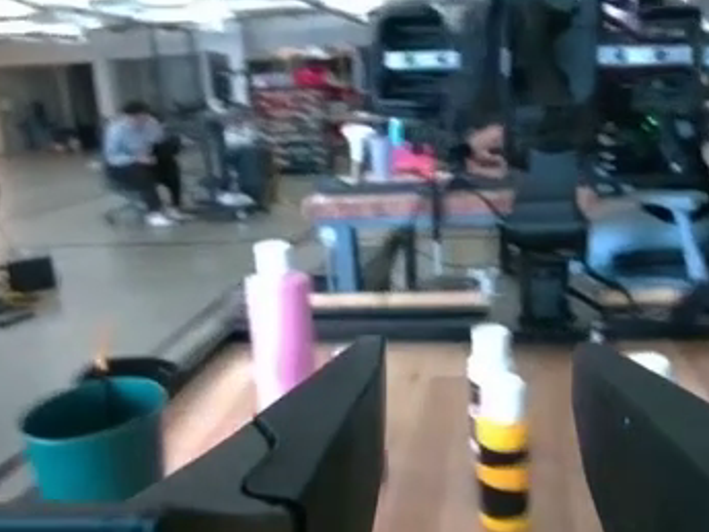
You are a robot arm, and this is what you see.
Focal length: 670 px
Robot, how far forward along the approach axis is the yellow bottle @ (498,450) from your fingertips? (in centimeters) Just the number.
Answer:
24.9
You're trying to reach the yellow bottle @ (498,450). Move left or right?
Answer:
right
